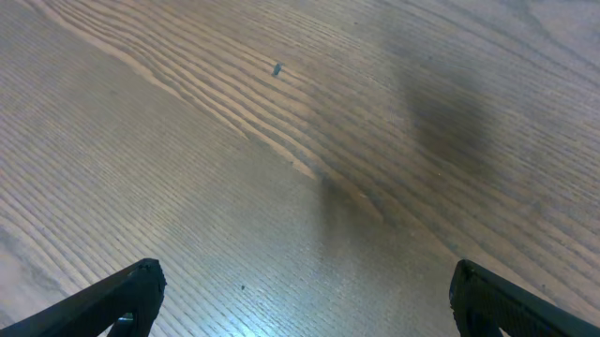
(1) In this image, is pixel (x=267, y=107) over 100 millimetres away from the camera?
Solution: Yes
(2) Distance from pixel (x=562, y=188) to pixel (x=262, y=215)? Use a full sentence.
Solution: The distance of pixel (x=262, y=215) from pixel (x=562, y=188) is about 240 millimetres.
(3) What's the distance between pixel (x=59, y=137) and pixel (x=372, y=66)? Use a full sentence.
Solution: Measured point to point, pixel (x=59, y=137) and pixel (x=372, y=66) are 309 millimetres apart.
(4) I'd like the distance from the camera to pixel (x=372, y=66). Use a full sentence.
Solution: Looking through the camera, pixel (x=372, y=66) is about 284 millimetres away.
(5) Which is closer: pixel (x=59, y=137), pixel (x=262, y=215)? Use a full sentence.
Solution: Between pixel (x=59, y=137) and pixel (x=262, y=215), the one closer to the camera is pixel (x=262, y=215).
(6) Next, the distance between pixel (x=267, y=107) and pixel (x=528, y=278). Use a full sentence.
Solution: The Euclidean distance from pixel (x=267, y=107) to pixel (x=528, y=278) measures 249 millimetres.
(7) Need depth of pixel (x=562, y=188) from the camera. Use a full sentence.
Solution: Measured from the camera, pixel (x=562, y=188) is 236 millimetres away.
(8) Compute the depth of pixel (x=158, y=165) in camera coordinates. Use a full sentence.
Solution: Pixel (x=158, y=165) lies at roughly 275 millimetres from the camera.
